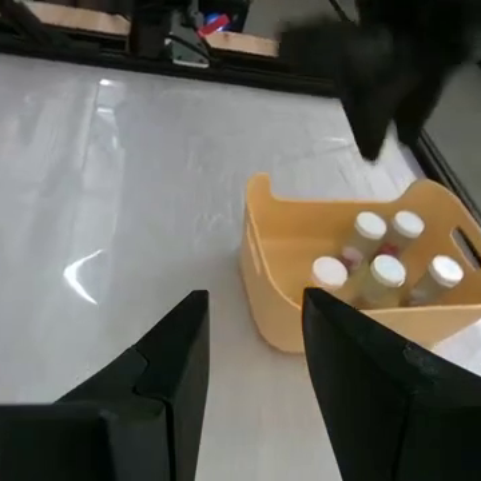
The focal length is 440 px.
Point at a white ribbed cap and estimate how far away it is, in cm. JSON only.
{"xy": [388, 267], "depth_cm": 33.5}
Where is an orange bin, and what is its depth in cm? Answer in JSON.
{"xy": [298, 231], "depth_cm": 41.1}
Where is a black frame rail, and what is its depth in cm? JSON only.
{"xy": [7, 34], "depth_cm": 57.6}
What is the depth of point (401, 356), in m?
0.071
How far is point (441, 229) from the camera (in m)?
0.397
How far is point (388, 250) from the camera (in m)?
0.400
